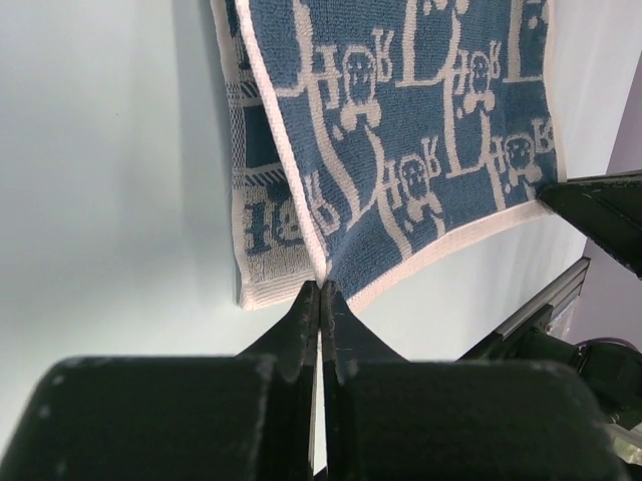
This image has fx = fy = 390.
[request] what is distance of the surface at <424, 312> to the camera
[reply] About 32.0cm
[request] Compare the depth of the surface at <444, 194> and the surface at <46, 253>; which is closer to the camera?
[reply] The surface at <46, 253>
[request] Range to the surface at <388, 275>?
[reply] About 19.7cm
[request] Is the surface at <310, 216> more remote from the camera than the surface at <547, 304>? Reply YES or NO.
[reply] NO
